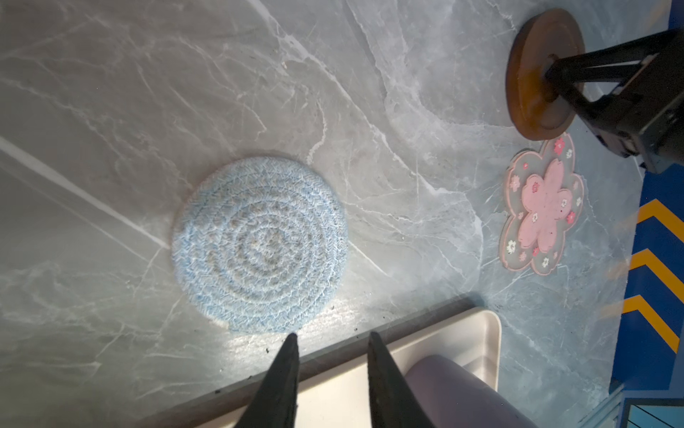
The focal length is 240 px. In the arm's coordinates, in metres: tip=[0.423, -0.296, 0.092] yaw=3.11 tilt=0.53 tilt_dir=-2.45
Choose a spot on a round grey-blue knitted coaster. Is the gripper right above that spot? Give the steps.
Round grey-blue knitted coaster: pixel (260, 248)
Where the gripper would land: (288, 280)
Gap right in the picture ~ -0.017 m
Gap up in the picture ~ 0.022 m
Picture right, in the arm's axes = (cos(yaw), sin(yaw)) = (cos(3.11), sin(3.11)) = (-1.000, 0.032)
Picture up, in the arm's axes = (-sin(yaw), cos(yaw)) = (-0.032, -1.000)
Move = gap right * picture right + gap up * picture up = -0.017 * (-1.000, 0.032) + 0.022 * (-0.032, -1.000) = (0.016, -0.023) m
Goal = tip + move = (0.423, -0.296) + (0.016, -0.023) = (0.439, -0.319) m
Length of the move = sqrt(0.016**2 + (-0.023)**2) = 0.028 m
Lined up (within 0.02 m)? 0.028 >= 0.02, so no
